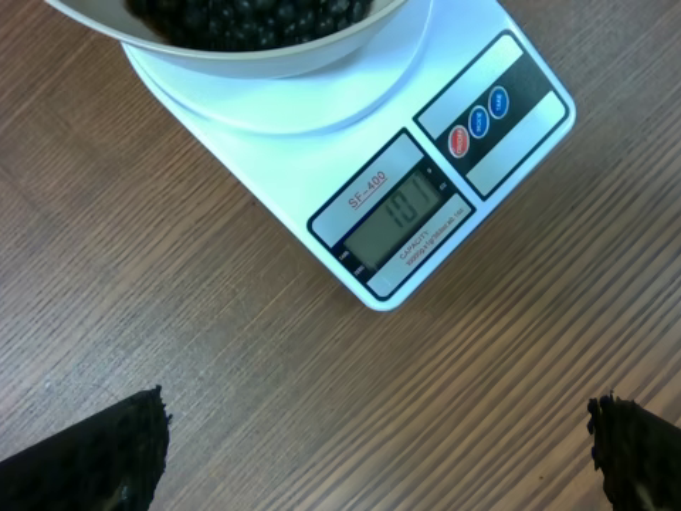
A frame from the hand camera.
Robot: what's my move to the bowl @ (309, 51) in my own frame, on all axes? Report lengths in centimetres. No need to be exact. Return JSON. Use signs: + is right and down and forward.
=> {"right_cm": -2, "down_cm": -7, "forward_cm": 8}
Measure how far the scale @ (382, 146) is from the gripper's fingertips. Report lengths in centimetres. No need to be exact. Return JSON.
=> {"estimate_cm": 15}
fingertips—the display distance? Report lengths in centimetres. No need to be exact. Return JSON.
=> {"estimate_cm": 14}
